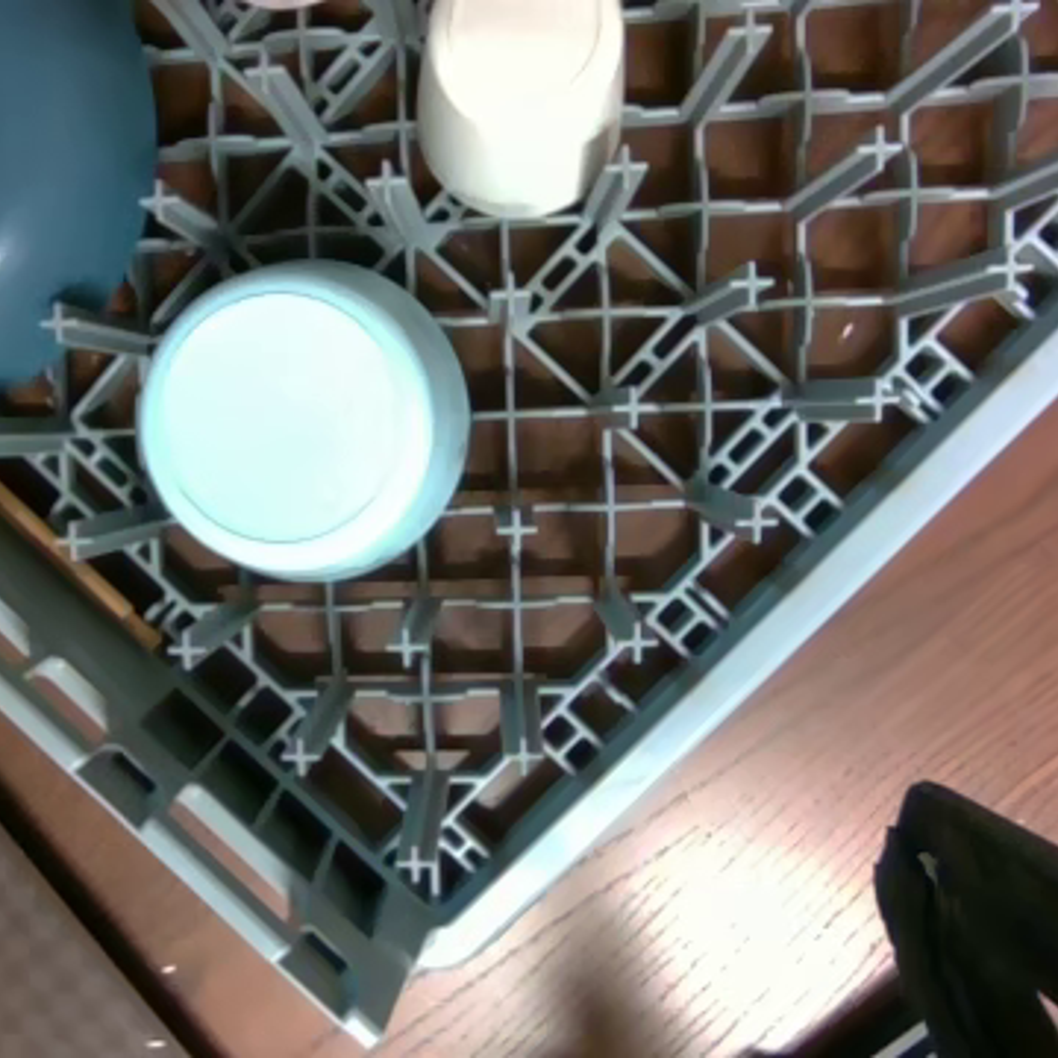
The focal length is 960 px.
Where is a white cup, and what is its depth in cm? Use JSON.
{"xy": [518, 77], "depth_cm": 28.1}
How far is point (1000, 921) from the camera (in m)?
0.078
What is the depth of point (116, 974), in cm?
43.9
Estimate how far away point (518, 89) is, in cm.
28.3
